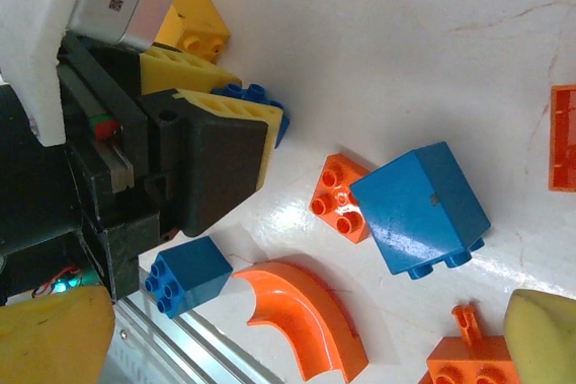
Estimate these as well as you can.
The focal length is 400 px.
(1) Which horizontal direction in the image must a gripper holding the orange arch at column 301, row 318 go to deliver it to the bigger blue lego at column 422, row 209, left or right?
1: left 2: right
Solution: 2
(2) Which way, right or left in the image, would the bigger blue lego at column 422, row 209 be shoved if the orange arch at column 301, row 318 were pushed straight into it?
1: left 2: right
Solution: 2
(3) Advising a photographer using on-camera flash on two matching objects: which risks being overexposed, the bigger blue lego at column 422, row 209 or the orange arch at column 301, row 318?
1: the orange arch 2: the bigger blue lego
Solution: 2
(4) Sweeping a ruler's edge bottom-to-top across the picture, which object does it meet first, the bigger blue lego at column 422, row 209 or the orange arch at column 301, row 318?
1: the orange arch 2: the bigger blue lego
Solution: 1
